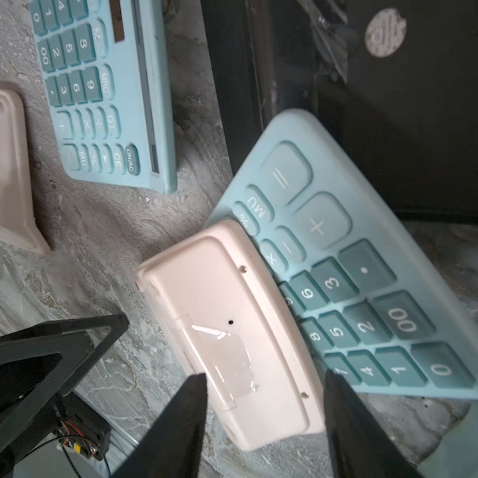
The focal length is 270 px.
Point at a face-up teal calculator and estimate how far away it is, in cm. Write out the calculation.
Location: (387, 327)
Opposite edges: (249, 154), (440, 396)
Size in the image = √((440 - 249)² + (396 - 154)²) = 308 px
True size ≈ 11.6 cm
Distance from the camera = focal length · true size / size in the image = 270 · 11.6 / 308 = 10.2 cm
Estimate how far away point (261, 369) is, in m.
0.13
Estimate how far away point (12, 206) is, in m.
0.24
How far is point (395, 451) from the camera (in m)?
0.06
